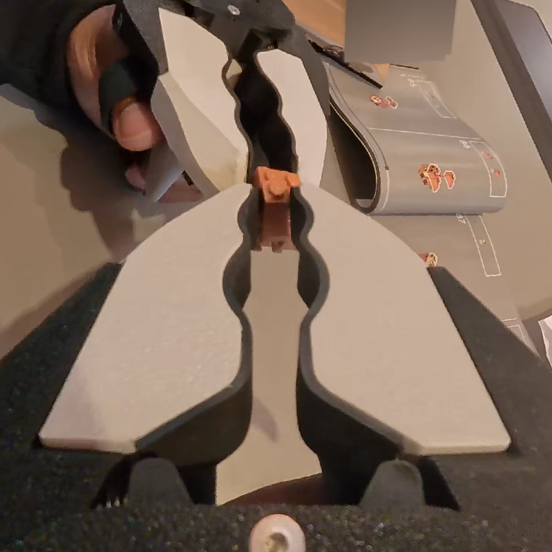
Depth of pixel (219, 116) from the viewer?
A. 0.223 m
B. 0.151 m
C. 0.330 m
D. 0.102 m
B.
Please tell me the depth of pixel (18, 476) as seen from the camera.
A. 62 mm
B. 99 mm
A.
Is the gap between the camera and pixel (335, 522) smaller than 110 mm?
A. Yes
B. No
A.
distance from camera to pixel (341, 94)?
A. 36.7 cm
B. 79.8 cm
A.
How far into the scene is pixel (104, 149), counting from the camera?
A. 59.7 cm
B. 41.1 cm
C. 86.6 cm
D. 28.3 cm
D.
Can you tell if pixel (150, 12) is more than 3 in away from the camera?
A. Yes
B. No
A.
